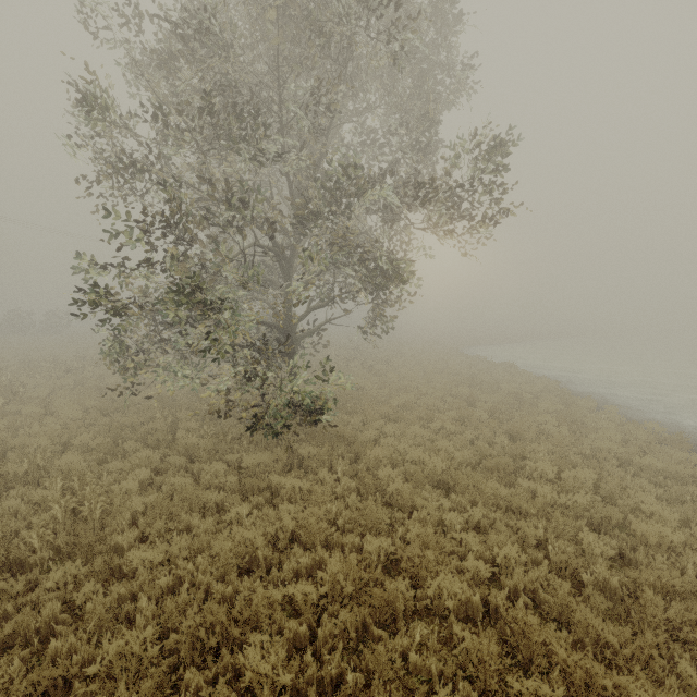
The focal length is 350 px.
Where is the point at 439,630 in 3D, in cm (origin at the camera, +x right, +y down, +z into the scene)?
(124, 383, 474)

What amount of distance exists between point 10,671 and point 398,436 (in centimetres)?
927

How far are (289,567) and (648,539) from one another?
6.16 m

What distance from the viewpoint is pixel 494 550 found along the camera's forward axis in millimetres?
5641

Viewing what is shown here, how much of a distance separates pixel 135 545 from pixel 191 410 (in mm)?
7037

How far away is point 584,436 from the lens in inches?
448

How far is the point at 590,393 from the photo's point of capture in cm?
1909

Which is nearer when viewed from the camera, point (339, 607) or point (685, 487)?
point (339, 607)

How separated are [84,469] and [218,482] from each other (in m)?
3.15

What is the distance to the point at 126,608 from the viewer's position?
475 centimetres

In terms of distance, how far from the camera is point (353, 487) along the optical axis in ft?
25.5

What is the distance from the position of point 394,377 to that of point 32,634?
1577 centimetres

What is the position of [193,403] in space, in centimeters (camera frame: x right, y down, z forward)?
(-578, 205, 1298)

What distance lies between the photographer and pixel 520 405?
1530 centimetres

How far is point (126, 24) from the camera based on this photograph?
25.3 feet

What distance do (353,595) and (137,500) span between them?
4.70 m

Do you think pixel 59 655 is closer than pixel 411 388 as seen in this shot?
Yes

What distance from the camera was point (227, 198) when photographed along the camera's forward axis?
6.89m

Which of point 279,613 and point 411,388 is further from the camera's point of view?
point 411,388

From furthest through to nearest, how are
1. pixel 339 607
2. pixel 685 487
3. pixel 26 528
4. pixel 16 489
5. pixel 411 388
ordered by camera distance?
pixel 411 388 > pixel 685 487 > pixel 16 489 > pixel 26 528 > pixel 339 607

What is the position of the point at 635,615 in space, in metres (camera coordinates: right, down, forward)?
(3.69, 3.44, 4.48)

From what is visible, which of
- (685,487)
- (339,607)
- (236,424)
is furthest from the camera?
(236,424)
